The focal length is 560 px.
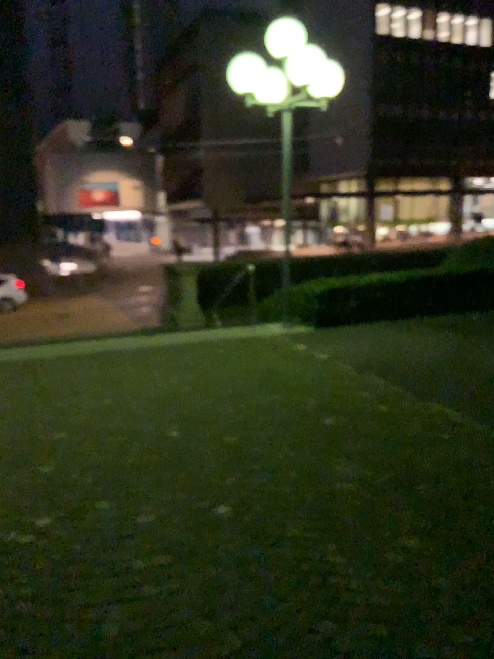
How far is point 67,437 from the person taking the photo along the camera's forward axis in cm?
417

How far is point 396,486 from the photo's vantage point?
3256mm

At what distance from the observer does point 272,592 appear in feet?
7.73

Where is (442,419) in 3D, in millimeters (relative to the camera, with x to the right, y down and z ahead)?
(1525, 754, 4332)

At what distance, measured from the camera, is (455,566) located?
8.19 ft

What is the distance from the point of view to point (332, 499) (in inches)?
123

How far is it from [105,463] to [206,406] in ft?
4.25

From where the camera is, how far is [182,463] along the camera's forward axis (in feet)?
12.1

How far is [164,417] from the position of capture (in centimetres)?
460

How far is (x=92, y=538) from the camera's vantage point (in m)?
2.81

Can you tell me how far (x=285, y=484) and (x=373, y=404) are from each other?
165 cm

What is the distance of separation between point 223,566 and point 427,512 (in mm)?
1147

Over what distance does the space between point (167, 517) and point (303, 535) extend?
0.74 m

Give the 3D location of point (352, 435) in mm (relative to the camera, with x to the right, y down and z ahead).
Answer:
(774, 819, 4059)

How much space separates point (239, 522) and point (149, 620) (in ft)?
2.64

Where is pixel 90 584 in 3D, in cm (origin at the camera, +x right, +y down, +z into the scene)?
(-68, 115, 244)

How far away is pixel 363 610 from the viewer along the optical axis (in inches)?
88.2
